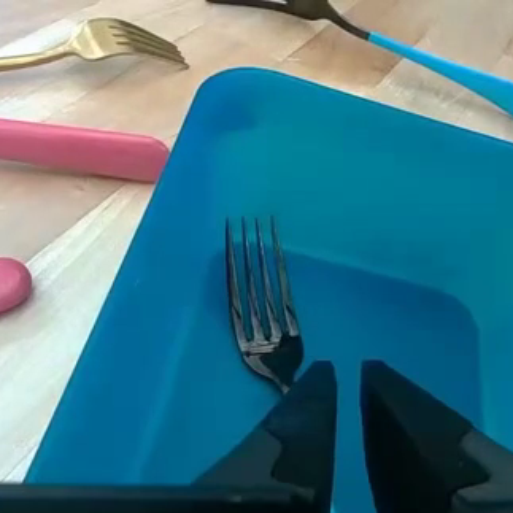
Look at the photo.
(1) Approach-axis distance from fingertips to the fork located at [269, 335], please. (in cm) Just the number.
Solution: 6
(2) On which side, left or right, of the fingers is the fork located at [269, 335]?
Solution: left
